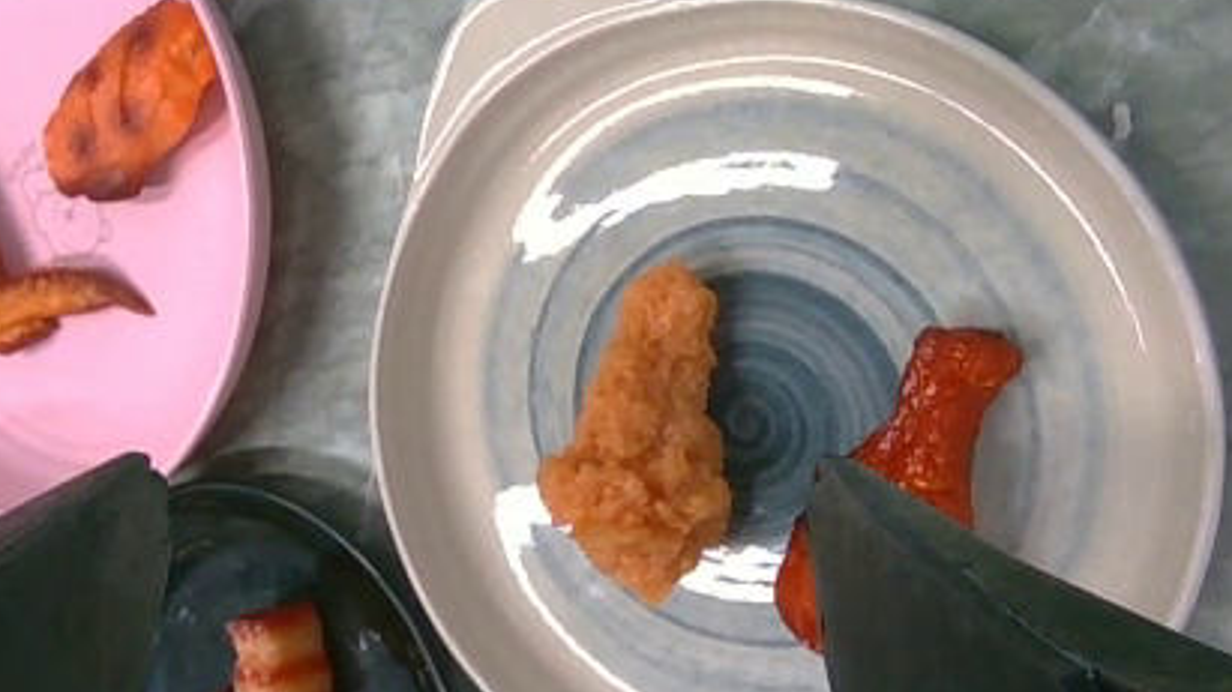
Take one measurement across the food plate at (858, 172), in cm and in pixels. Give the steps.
Physical span ≈ 18.4 cm
Edges: (380, 329), (1216, 515)
Apparent span = sqrt((1216 - 380)^2 + (515 - 329)^2) = 856 px
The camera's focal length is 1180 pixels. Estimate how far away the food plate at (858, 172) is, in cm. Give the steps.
Distance = focal length * physical span / apparent span = 1180 * 18.4 / 856 = 25.4 cm
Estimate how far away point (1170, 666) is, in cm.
8.0
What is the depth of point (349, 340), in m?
0.33
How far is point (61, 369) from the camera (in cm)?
38.4
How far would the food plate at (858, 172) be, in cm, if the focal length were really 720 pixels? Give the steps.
Distance = focal length * physical span / apparent span = 720 * 18.4 / 856 = 15.5 cm
